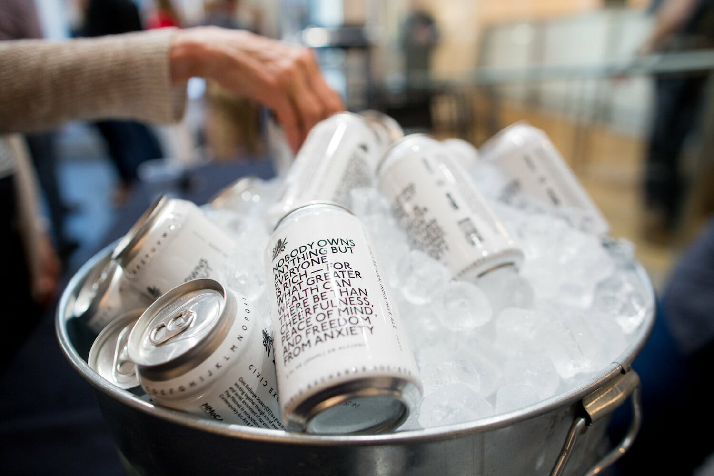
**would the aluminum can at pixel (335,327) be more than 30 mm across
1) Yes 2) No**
1

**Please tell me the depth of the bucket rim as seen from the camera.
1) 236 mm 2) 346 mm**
1

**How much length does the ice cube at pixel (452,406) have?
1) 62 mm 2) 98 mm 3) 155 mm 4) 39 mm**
4

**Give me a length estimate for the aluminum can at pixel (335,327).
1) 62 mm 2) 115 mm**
2

